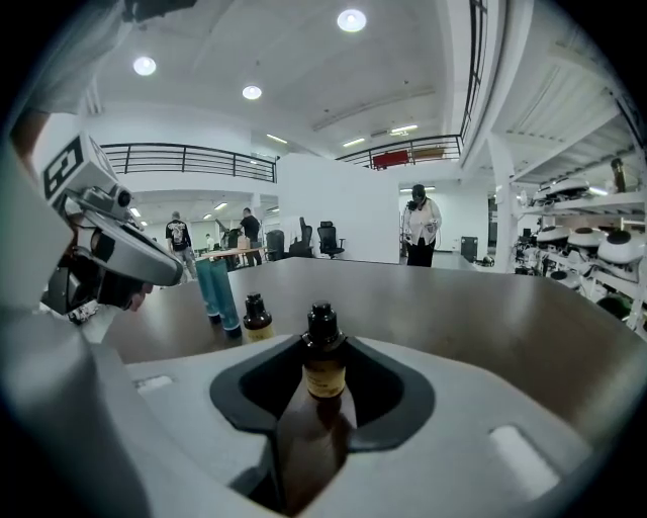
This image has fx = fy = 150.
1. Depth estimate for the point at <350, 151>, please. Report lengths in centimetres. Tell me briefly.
Measured from the camera, the point at <350, 151> is 686 centimetres away.
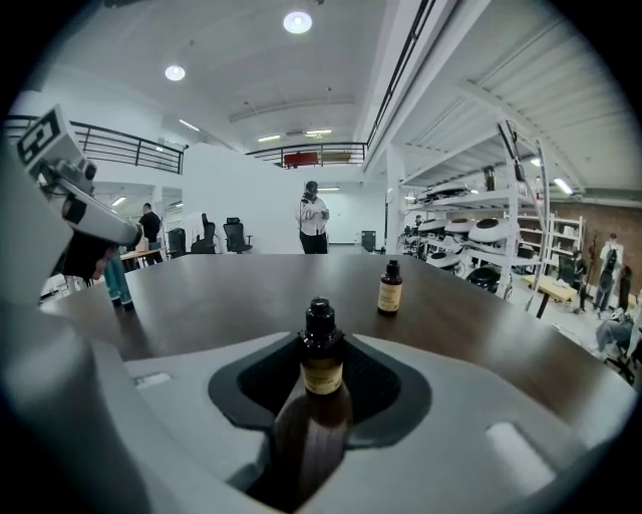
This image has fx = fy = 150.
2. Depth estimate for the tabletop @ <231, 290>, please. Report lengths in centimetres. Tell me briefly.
Measured from the camera, the tabletop @ <231, 290> is 29 centimetres away.
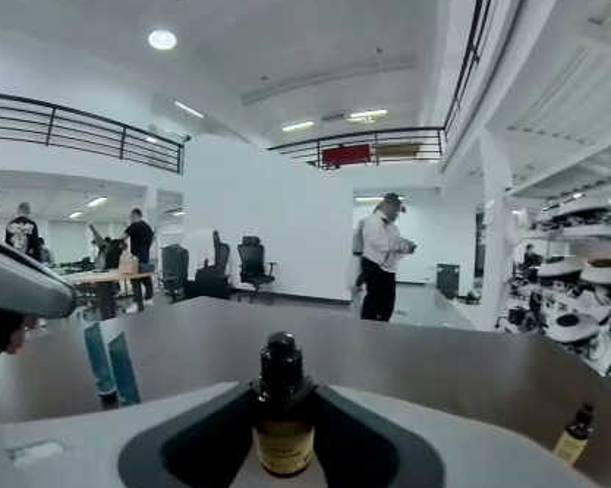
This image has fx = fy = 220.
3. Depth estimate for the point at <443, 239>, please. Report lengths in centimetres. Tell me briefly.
Measured from the camera, the point at <443, 239> is 510 centimetres away.
